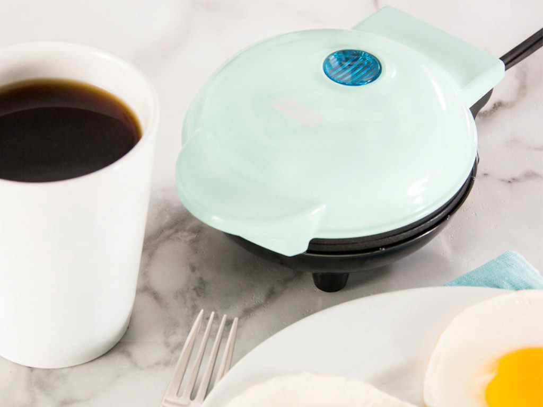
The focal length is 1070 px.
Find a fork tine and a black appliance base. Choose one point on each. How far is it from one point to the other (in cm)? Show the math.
Fork tine: at (183, 358), depth ≈ 44.2 cm
Black appliance base: at (364, 248), depth ≈ 44.2 cm
Gap across the image ≈ 8.7 cm
Depth gap = 44.2 − 44.2 = 0.0 cm
Total distance = √(gap across the image² + depth gap²) = √(8.7² + 0.0²) = 8.7 cm
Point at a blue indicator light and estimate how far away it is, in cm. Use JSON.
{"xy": [352, 67], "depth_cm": 47.3}
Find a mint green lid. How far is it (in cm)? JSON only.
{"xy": [333, 134], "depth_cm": 44.3}
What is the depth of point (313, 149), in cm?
44.0
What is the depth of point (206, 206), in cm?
43.0
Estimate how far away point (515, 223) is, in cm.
52.4
